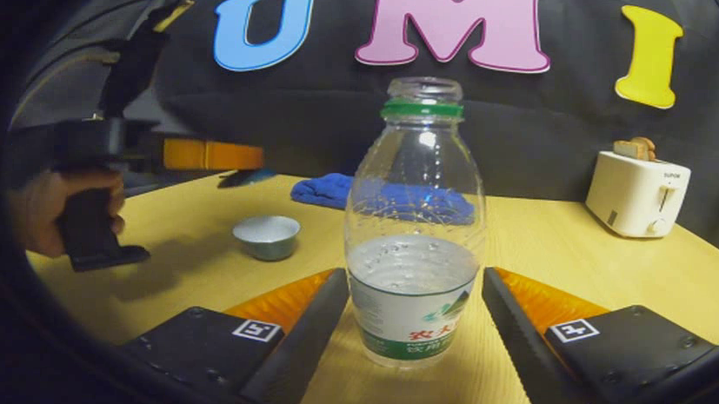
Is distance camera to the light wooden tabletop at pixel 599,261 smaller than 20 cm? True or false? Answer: false
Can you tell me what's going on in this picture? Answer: A gripper's two jaws are on either side of a clear plastic bottle on a wooden table, with a small bowl, a blue cloth, a toaster holding bread and large colourful letters on a dark backdrop behind it, while a hand holds another device at the left.
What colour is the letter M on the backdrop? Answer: The letter M is pink.
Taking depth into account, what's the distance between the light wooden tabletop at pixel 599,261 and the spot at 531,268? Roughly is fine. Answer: It comes to 13 cm.
